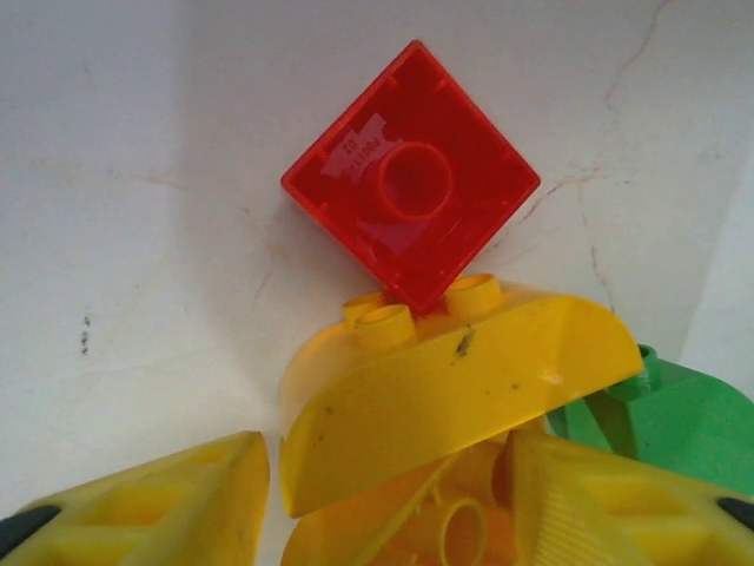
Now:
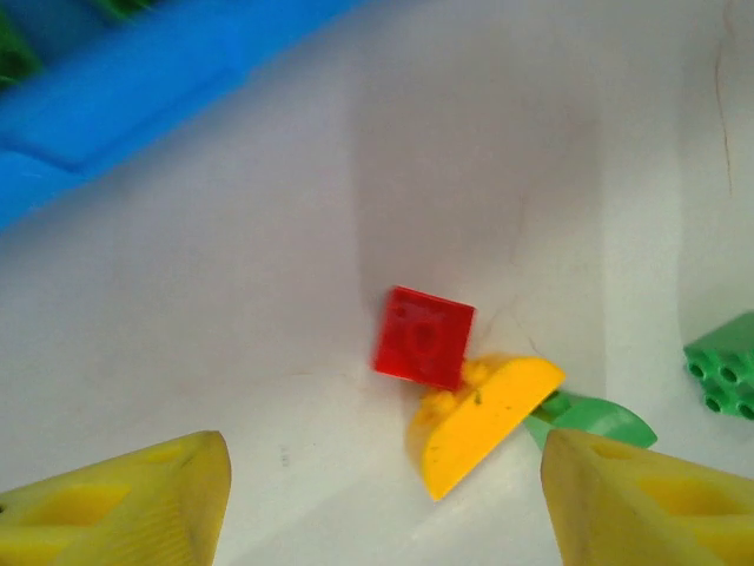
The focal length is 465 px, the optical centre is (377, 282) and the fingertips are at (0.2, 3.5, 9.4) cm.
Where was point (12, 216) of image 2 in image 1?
out of view
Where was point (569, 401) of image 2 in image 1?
[662, 376]
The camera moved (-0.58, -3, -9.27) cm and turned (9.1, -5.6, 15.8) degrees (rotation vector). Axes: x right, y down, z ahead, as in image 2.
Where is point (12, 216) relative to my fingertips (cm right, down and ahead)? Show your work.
Match in image 1: out of view, so can't triangulate
Depth by eye ≈ 14.9 cm
Right of the camera ≈ -11.9 cm
Down from the camera ≈ -2.1 cm
Offset = (right, down, depth) - fingertips = (-11.9, -2.1, 14.9) - (0.2, 3.5, 9.4) = (-12.1, -5.6, 5.5) cm
Between the fingers? no
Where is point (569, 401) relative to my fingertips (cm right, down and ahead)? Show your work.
Match in image 1: (662, 376)
Lens distortion: small
With the camera's turn undone = (662, 376) rotated by (-9.1, 5.6, -15.8) degrees = (767, 366)
Shift in x = 767 - 569 = 198 px
Pixels from centre = 767 - 377 = 390 px
Depth = (focal length × move right - pixels from centre × move ahead) / shift = (465 × (-0.58) - 390 × (-9.27)) / 198 = (-269.7 - (-3615.3)) / 198 = 3345.6 / 198 = 16.9 cm
Right of the camera = (x - centre x) × depth / focal length = (569 - 377) × 16.9 / 465 = 7.0 cm
Down from the camera = (y - centre y) × depth / focal length = (401 - 282) × 16.9 / 465 = 4.3 cm
Offset = (right, down, depth) - fingertips = (7.0, 4.3, 16.9) - (0.2, 3.5, 9.4) = (6.8, 0.8, 7.5) cm
Between the fingers? no
